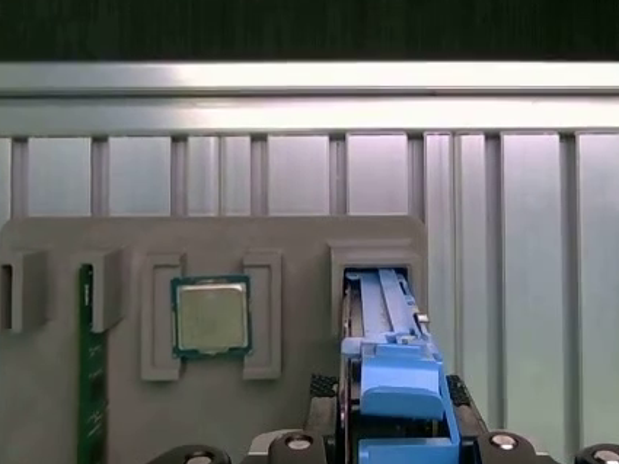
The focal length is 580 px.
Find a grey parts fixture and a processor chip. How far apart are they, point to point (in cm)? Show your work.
Grey parts fixture: pixel (284, 237), depth: about 28.0 cm
Processor chip: pixel (210, 317), depth: about 26.5 cm
Difference across the image: about 4.7 cm
Depth difference = 28.0 - 26.5 = 1.5 cm
Total distance = sqrt(difference across the image^2 + depth difference^2) = sqrt(4.7^2 + 1.5^2) = 4.9 cm
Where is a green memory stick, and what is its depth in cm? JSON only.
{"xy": [86, 374], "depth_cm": 25.5}
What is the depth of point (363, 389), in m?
0.126
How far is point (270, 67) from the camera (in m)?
0.292
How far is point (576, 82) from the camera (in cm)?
29.9
